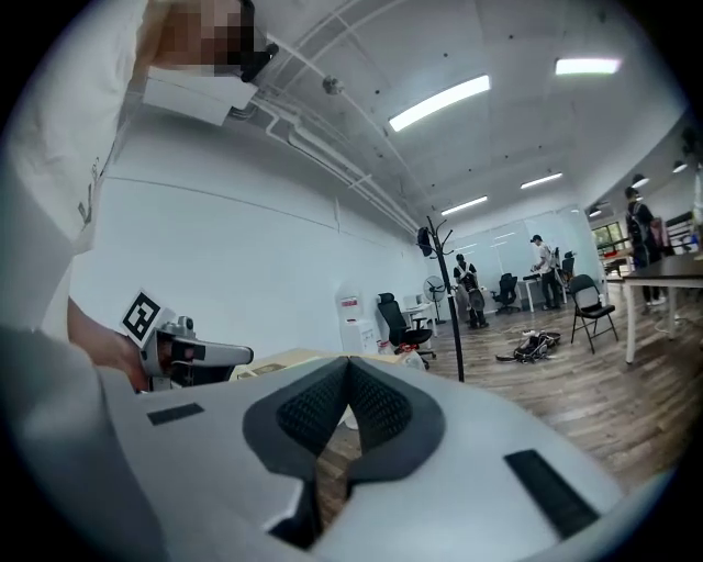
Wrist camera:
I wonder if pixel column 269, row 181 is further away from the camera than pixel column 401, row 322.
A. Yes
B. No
B. No

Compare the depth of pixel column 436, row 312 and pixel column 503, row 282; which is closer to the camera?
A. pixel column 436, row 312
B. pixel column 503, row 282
B. pixel column 503, row 282

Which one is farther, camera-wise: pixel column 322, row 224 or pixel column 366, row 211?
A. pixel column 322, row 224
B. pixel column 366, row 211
B. pixel column 366, row 211

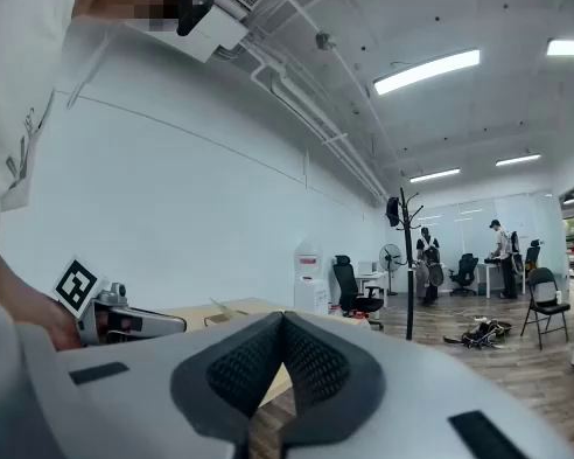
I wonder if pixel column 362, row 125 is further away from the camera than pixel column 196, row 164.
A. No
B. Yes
B. Yes

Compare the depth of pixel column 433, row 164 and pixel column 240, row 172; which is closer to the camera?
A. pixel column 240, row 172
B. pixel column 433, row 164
A. pixel column 240, row 172

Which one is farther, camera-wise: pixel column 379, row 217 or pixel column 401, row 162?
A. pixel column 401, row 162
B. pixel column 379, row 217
B. pixel column 379, row 217

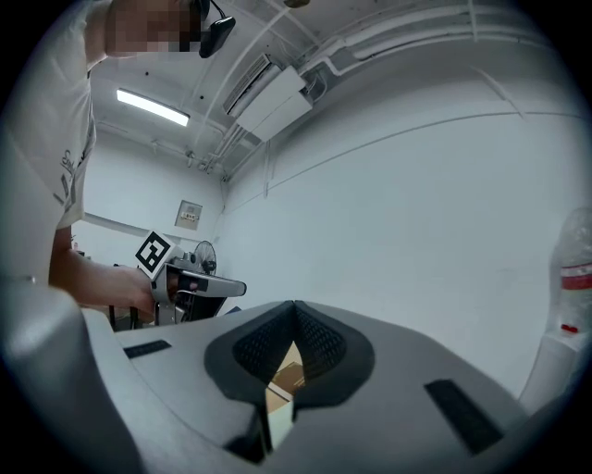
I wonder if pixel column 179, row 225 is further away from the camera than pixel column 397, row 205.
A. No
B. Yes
B. Yes

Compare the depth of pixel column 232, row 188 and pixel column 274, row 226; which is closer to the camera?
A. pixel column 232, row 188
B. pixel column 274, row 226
B. pixel column 274, row 226

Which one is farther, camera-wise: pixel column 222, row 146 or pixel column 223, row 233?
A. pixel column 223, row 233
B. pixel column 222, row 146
A. pixel column 223, row 233

